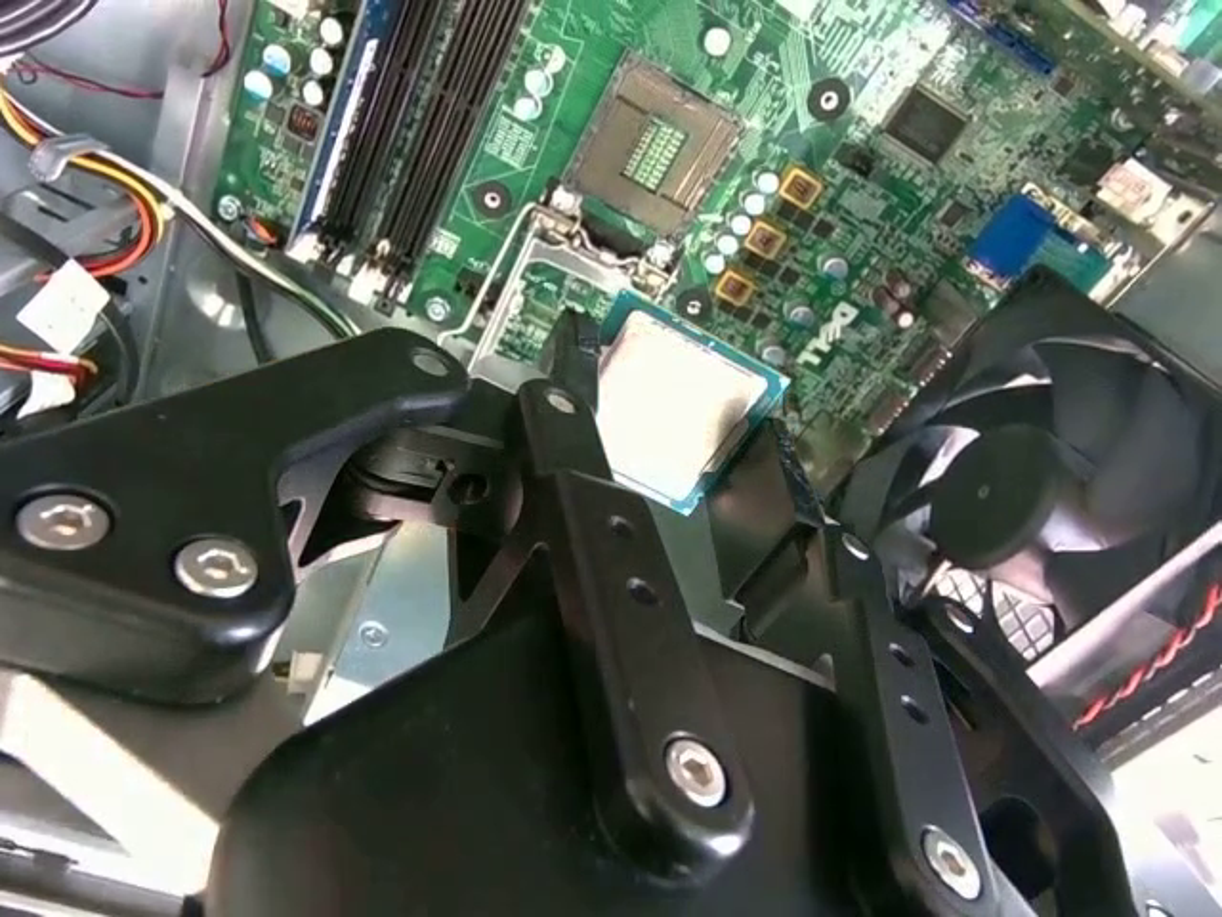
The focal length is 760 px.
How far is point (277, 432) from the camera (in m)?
0.082
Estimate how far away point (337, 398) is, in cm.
9.1
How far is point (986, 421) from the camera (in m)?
0.206
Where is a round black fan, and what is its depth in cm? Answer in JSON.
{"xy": [1041, 480], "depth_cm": 16.7}
